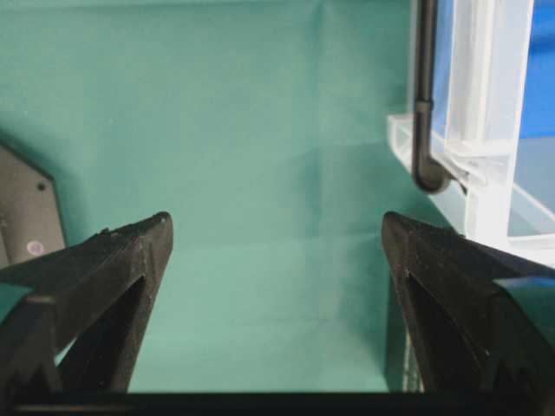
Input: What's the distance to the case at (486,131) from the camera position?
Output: 22.3 cm
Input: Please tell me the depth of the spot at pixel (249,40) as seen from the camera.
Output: 35.9 cm
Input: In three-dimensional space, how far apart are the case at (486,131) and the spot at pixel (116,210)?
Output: 26.3 cm
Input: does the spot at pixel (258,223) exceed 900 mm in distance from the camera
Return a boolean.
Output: False
